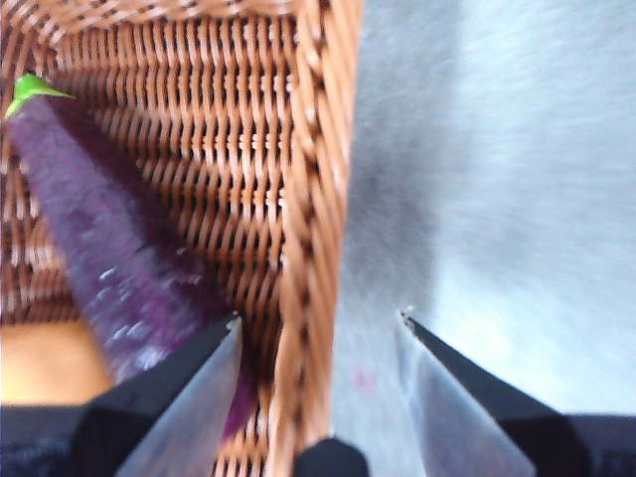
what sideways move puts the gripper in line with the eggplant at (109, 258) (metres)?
Something like 0.073 m left.
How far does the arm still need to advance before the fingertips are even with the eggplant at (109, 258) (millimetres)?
Estimated 24 mm.
